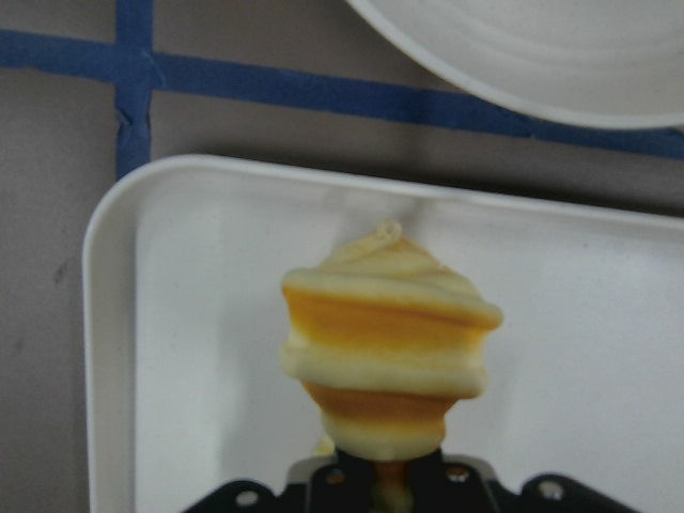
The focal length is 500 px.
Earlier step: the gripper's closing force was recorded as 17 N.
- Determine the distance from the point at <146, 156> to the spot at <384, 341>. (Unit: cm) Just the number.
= 8.9
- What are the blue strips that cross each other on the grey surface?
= Strips of blue tape
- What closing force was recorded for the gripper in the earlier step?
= 17 N
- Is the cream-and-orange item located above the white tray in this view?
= Yes
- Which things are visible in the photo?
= Gripper, striped cream-and-orange item, white tray, round white dish, blue tape
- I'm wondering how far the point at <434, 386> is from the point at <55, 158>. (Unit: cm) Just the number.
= 12.7
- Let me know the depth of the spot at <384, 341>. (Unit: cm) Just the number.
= 12.4
